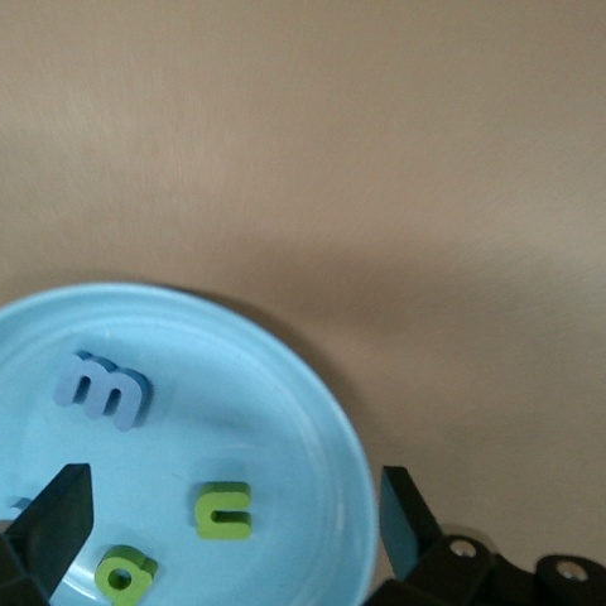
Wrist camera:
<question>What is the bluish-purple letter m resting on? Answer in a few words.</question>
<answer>On the blue plate.</answer>
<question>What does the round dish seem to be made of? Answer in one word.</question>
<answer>Plastic</answer>
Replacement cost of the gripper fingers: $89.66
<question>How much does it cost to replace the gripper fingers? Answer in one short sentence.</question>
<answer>Replacing the gripper fingers costs $89.66.</answer>
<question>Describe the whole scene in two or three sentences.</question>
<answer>A light blue round plate sits on a plain tan surface, with a few small letter shapes on it, including a bluish-purple one and two green ones. Two black gripper fingers reach in from the bottom of the view. Much of the surface beyond the plate is empty.</answer>
